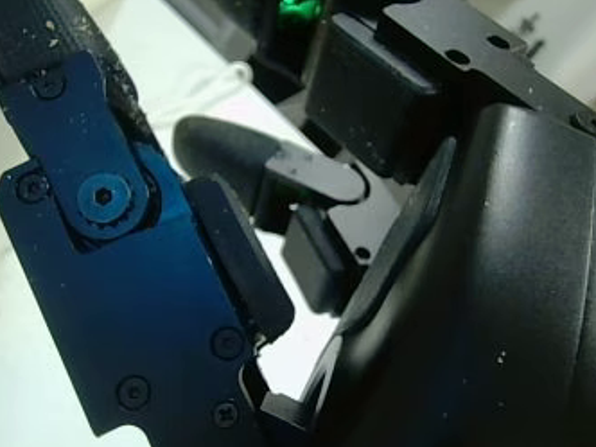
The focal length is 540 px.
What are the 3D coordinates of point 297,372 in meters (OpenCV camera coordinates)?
(0.000, 0.093, 0.337)

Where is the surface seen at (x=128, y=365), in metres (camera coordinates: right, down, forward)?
(-0.021, 0.018, 0.069)

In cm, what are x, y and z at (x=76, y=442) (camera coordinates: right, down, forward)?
(-9.4, 9.3, 23.1)

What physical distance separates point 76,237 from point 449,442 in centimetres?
5.1

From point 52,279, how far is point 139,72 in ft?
1.349

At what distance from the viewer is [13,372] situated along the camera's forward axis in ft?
0.770

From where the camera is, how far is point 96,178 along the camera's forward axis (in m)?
0.070

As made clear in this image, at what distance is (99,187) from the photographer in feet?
0.230

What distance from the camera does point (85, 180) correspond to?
7.0 centimetres

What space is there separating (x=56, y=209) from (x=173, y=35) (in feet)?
1.624

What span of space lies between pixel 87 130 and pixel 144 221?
0.046 feet

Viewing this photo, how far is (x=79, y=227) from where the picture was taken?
0.070 metres

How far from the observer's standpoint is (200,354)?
68 mm

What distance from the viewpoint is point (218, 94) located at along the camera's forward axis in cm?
49.6

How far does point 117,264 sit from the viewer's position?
70mm

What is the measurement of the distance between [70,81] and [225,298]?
0.035m

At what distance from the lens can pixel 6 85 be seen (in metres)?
0.073

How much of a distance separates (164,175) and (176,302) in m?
0.017
